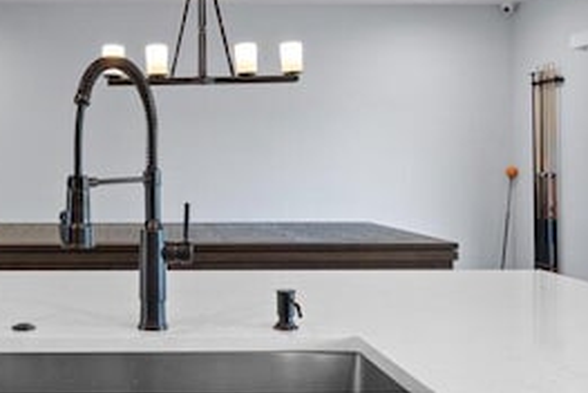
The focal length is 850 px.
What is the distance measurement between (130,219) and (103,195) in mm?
295

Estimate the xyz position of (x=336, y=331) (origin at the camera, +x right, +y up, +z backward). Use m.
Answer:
(0.06, -0.22, -1.45)

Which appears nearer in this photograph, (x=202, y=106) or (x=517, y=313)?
(x=517, y=313)

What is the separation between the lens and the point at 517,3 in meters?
6.54

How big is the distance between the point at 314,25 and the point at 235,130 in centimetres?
97

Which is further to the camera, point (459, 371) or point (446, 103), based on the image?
point (446, 103)

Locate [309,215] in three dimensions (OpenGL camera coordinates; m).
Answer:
(0.10, -0.14, -6.36)

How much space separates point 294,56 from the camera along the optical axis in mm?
3991

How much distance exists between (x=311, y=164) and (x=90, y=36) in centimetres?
188

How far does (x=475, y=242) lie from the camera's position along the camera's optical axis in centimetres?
664

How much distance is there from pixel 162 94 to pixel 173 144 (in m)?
0.39

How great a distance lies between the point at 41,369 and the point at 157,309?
0.21 meters

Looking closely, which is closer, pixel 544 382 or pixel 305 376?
pixel 544 382

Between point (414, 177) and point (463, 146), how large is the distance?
17.3 inches

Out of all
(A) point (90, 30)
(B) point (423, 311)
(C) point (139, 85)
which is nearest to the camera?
(C) point (139, 85)

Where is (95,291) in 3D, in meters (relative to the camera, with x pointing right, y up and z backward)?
(-0.42, -0.20, -1.78)

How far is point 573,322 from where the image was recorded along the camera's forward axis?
1.56 m

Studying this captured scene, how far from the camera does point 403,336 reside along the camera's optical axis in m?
1.41

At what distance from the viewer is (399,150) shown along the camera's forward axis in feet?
21.3

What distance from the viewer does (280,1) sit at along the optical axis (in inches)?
241

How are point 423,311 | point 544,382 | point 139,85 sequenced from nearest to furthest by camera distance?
point 544,382, point 139,85, point 423,311

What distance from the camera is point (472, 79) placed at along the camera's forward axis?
21.7ft

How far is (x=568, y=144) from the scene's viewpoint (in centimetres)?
591
